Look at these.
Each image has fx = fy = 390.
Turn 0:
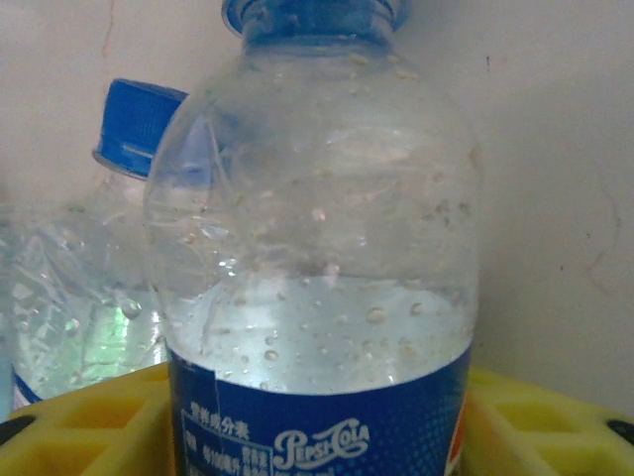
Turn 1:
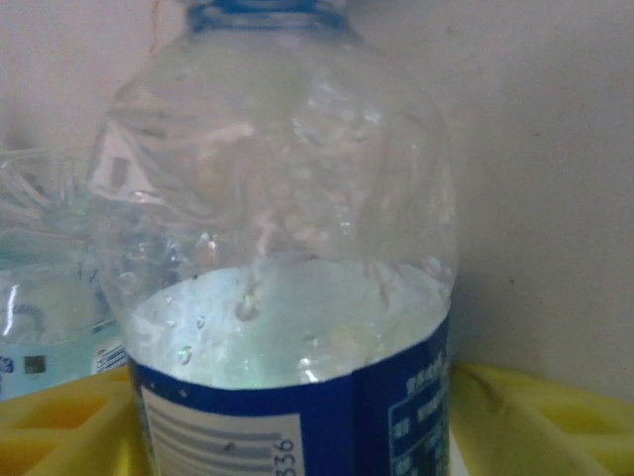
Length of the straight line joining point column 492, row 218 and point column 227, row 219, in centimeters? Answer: 5 centimeters.
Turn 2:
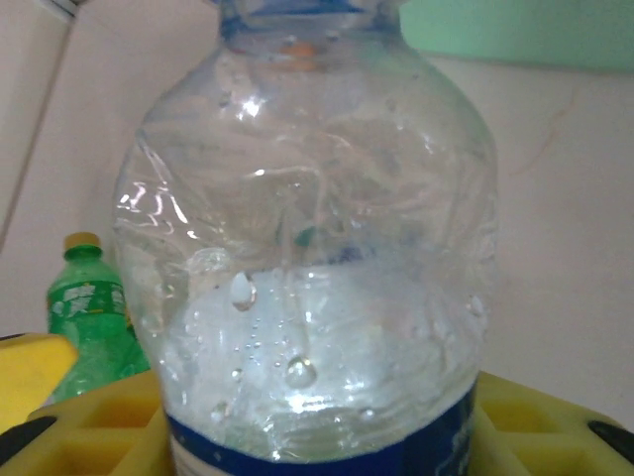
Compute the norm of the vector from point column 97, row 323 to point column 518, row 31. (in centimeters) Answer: 35 centimeters.
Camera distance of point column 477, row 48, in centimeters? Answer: 23 centimeters.
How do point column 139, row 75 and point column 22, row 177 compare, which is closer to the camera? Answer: Point column 139, row 75.
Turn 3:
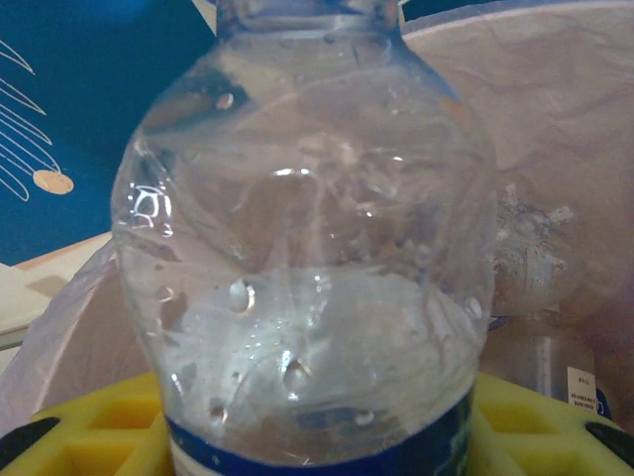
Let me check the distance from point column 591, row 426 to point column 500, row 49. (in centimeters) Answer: 13 centimeters.
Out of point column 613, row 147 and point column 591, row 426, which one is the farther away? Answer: Point column 613, row 147.
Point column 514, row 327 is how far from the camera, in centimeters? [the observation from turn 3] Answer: 25 centimeters.
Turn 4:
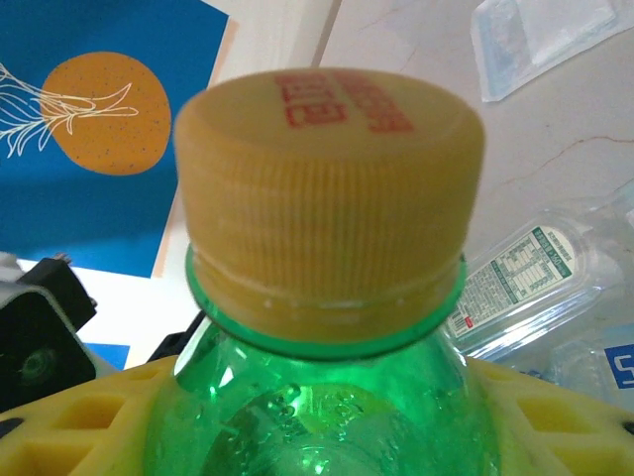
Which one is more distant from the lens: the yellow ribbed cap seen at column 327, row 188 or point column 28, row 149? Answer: Point column 28, row 149.
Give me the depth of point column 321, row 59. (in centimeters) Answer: 57 centimeters.
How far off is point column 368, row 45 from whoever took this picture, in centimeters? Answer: 47 centimeters.
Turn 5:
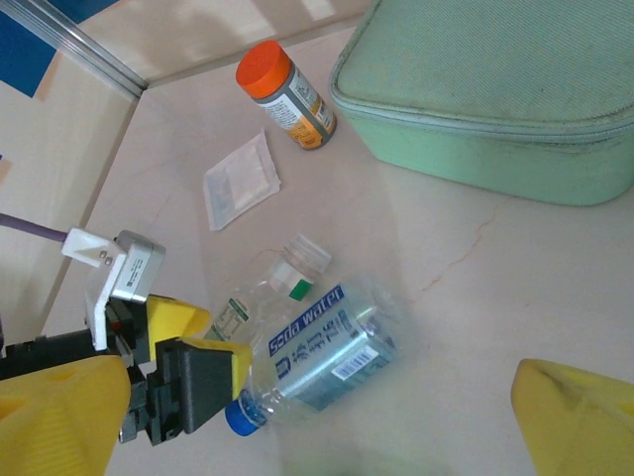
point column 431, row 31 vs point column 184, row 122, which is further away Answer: Point column 184, row 122.
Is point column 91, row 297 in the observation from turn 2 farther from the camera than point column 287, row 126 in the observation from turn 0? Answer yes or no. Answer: Yes.
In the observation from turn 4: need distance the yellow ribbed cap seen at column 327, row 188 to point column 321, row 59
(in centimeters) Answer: 57 centimeters.
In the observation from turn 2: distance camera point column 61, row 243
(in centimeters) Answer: 44 centimeters.
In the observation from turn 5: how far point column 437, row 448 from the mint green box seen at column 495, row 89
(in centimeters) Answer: 24 centimeters.
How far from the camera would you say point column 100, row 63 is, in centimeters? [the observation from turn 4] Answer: 49 centimeters.
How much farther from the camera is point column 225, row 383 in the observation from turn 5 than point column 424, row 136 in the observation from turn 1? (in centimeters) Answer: 19 centimeters.
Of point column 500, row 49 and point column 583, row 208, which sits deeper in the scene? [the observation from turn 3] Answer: Point column 583, row 208.
